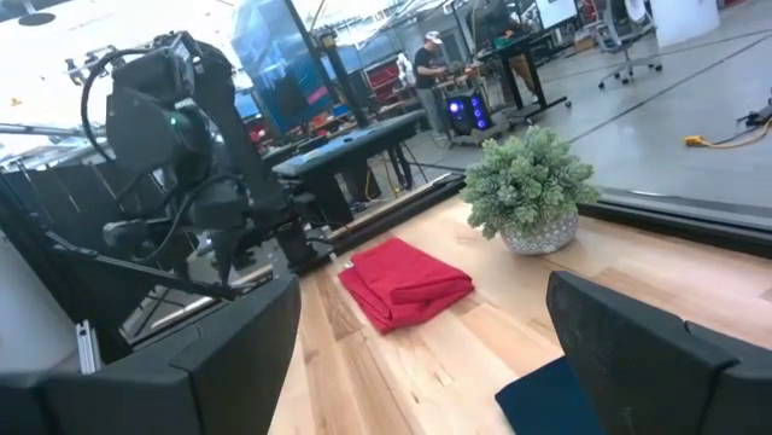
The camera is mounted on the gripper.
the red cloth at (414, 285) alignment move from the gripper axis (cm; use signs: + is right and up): [2.2, -18.4]
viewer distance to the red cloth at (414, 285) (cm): 47.0
